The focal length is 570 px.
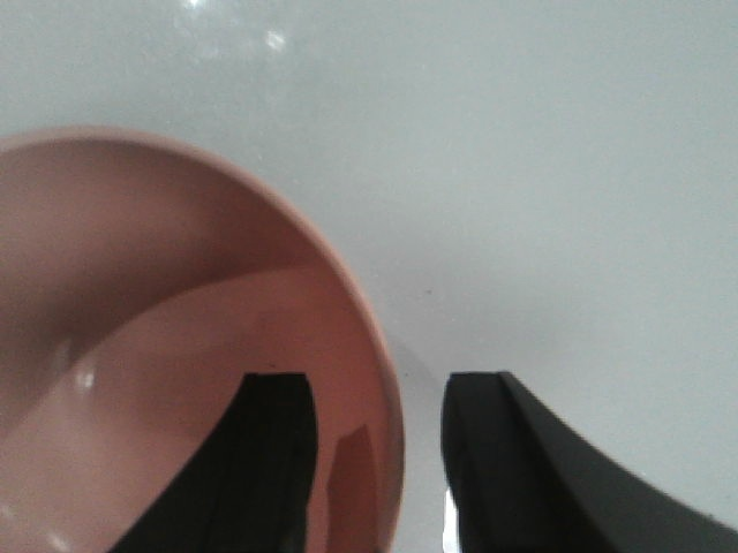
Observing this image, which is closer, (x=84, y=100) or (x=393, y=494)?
(x=393, y=494)

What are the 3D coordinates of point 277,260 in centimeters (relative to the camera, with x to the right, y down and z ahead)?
(-2.5, -0.1, 15.9)

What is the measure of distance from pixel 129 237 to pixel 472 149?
0.10 metres

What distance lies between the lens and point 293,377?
10.9 cm

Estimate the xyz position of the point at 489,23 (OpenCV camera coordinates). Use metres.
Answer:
(0.039, -0.076, 0.182)

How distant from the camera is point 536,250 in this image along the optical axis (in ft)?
0.59

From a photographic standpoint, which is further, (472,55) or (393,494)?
(472,55)

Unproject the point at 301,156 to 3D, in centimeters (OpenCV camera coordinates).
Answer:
(-2.1, -3.5, 18.3)

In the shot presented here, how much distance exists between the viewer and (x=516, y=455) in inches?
3.59

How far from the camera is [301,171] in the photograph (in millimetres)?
183

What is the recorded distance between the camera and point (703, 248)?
178mm

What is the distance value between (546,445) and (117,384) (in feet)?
0.44

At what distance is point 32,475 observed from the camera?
0.526ft

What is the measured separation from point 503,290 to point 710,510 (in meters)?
0.09

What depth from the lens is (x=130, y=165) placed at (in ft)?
0.42

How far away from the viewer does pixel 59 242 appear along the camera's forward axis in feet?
0.47

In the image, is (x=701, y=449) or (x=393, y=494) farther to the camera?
(x=701, y=449)

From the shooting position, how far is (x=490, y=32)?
0.598ft

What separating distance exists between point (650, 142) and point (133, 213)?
154 millimetres

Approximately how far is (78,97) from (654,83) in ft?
0.61

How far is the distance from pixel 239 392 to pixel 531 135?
0.13m
